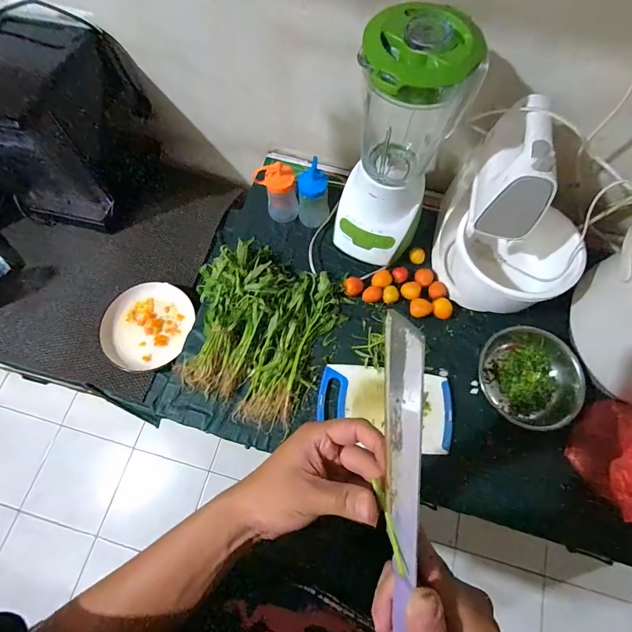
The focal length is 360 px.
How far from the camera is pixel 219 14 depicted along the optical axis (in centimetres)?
68.6

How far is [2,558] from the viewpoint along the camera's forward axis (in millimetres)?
1246

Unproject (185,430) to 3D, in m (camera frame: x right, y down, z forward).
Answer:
(-0.522, 0.461, 1.457)

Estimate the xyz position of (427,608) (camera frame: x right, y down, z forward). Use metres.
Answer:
(0.064, 0.168, 0.208)

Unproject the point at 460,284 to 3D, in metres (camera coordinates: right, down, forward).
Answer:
(0.286, -0.062, 0.719)

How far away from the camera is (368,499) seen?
0.246 m

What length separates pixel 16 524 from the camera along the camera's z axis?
4.163 feet

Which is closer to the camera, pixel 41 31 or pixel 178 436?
pixel 41 31

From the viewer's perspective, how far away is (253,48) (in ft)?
2.402

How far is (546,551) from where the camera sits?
123.5 cm

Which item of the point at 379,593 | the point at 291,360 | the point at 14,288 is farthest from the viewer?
the point at 14,288

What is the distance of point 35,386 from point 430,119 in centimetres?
167.0

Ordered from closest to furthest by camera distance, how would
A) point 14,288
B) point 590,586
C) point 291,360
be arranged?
point 291,360 → point 14,288 → point 590,586

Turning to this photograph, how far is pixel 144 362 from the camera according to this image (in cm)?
75.5

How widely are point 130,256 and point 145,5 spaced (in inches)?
21.48

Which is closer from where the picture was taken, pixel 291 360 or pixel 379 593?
pixel 379 593

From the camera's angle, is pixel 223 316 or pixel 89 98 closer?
pixel 223 316

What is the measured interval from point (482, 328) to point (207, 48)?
0.787 meters

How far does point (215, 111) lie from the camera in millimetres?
817

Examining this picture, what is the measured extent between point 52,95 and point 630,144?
1.098m

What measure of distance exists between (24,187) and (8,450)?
1108 mm

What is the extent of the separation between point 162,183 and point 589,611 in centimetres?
188.5

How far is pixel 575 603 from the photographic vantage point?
1208mm
